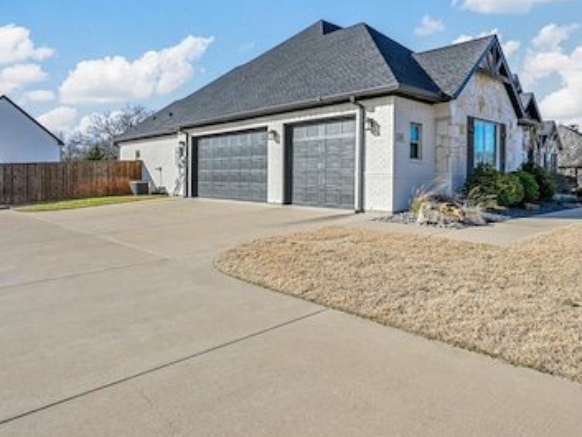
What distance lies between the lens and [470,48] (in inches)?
572

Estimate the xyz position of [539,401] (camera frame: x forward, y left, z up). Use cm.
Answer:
(305, -164, -119)

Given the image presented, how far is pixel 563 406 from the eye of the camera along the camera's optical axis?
298 cm

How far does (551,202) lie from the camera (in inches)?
656

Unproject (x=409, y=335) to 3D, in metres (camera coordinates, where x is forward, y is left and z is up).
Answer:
(4.20, -1.10, -1.06)

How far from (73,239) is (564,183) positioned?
76.6 feet

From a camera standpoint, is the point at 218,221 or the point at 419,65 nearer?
the point at 218,221

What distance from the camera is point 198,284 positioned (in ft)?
19.3

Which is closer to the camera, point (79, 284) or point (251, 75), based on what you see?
point (79, 284)

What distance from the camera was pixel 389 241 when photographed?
26.0ft

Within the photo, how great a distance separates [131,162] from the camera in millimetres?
23445

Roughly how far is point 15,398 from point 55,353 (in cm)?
73

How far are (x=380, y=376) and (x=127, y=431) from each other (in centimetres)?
177

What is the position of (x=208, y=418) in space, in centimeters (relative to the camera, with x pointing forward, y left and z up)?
(286, 51, -122)

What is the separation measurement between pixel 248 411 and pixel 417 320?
2143mm

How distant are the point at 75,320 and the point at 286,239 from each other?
4.28m

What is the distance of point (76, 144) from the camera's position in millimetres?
47971

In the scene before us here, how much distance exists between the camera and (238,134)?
55.9 ft

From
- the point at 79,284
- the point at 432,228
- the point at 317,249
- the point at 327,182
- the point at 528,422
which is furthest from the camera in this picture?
the point at 327,182

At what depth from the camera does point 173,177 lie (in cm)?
2091

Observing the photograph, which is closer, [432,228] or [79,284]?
[79,284]

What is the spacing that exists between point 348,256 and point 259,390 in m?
3.83

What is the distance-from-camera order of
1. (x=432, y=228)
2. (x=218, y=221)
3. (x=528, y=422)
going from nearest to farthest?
1. (x=528, y=422)
2. (x=432, y=228)
3. (x=218, y=221)
